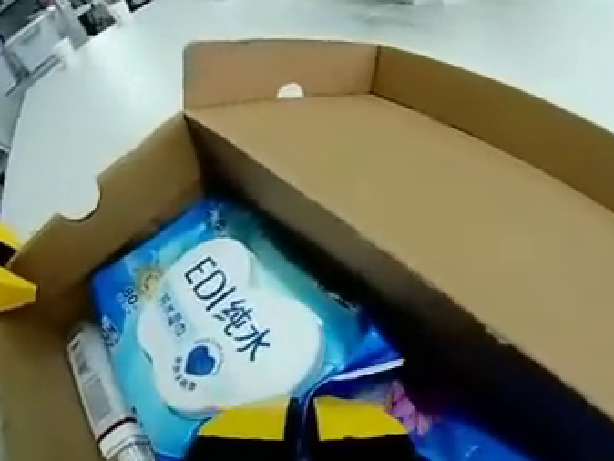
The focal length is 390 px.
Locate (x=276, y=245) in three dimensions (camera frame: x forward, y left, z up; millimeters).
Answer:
(180, 15, -7)

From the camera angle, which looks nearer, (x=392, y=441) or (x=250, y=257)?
(x=392, y=441)

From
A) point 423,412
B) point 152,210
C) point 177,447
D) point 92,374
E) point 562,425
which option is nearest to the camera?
point 562,425

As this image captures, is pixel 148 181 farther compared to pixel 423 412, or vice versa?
pixel 148 181

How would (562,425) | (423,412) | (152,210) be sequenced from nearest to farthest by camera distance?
(562,425), (423,412), (152,210)

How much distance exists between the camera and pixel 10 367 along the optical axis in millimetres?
133

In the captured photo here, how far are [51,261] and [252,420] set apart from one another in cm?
16.1

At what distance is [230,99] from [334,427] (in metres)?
0.185

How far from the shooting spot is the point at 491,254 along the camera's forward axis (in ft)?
0.356

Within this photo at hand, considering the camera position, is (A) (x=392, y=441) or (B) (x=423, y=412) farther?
(B) (x=423, y=412)

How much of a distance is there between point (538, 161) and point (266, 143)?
0.153 m

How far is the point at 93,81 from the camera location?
26.51 inches

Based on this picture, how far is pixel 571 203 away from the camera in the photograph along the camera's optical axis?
15.9cm

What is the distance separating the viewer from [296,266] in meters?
0.167

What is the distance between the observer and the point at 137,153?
0.190 meters

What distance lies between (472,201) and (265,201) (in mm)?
87

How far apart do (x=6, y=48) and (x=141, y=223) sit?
209.1 centimetres

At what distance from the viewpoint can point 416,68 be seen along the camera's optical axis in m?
0.241

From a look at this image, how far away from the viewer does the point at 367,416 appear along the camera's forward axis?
0.092m

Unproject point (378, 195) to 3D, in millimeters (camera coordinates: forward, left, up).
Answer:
(132, -25, 12)

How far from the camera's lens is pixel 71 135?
50.1 cm

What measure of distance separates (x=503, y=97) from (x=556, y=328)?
165mm

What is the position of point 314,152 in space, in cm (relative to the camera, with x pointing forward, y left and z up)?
(16.0, -0.3, 3.3)
